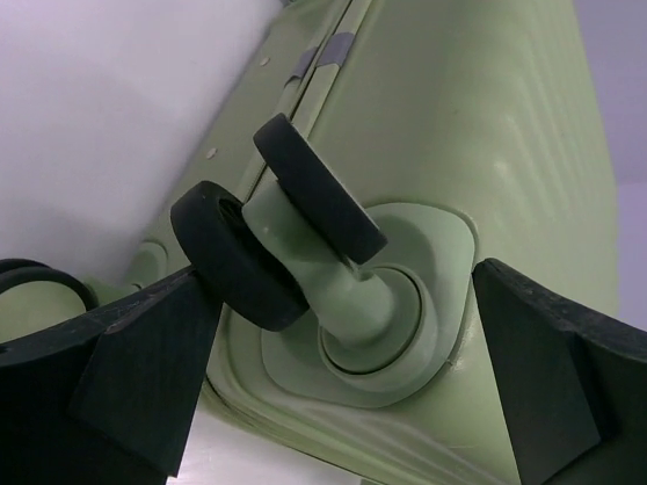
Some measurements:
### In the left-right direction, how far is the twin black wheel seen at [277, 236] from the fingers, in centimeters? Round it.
2 to the left

